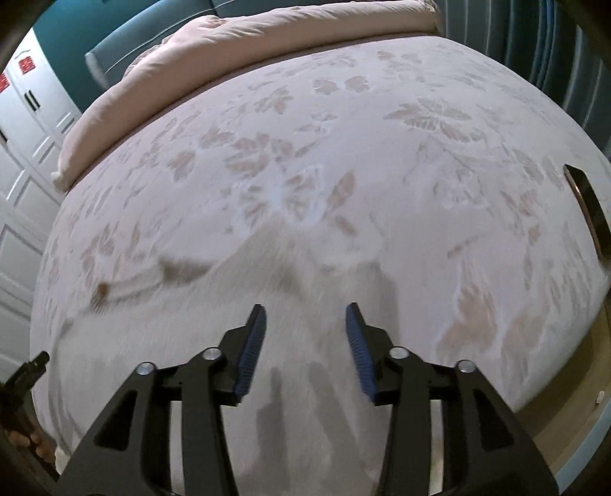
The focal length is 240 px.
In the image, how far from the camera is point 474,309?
0.143m

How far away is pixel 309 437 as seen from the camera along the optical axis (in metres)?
0.123

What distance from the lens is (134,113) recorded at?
504mm

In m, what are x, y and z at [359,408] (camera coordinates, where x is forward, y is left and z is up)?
(0.128, -0.037, -0.106)

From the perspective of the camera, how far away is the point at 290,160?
10.37 inches

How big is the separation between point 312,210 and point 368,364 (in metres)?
0.164

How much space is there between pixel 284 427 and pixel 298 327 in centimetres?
7.6

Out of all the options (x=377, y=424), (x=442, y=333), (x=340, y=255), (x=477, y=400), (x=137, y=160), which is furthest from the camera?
(x=137, y=160)

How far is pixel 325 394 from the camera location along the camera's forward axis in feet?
0.447

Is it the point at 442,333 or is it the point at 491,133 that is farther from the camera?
the point at 491,133

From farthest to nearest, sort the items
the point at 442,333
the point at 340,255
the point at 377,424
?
the point at 340,255 → the point at 442,333 → the point at 377,424

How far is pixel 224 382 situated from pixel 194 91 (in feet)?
2.504

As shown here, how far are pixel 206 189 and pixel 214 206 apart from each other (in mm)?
41

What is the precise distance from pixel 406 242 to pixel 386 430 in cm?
14.7

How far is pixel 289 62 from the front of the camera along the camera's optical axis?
46.9 centimetres

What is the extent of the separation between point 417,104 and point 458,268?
264 mm

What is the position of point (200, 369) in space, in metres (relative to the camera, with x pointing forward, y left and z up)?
(0.068, 0.036, -0.041)

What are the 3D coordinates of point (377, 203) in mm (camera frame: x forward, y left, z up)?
(207, -67, 43)

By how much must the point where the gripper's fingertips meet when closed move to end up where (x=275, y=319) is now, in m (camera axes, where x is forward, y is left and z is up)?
(0.040, 0.022, -0.015)

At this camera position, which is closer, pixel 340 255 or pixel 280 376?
pixel 280 376

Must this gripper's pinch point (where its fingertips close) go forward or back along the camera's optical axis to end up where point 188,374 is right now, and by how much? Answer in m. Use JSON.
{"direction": "back", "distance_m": 0.065}

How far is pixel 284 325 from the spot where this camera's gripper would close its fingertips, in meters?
0.043

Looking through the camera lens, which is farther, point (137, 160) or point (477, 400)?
point (137, 160)

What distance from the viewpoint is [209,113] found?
0.404m

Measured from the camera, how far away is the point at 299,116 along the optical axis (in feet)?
1.011

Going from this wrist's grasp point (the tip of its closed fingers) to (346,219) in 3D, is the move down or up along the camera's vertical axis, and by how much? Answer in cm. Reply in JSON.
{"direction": "up", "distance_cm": 6.3}

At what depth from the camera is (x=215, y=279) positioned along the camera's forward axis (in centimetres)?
19.7
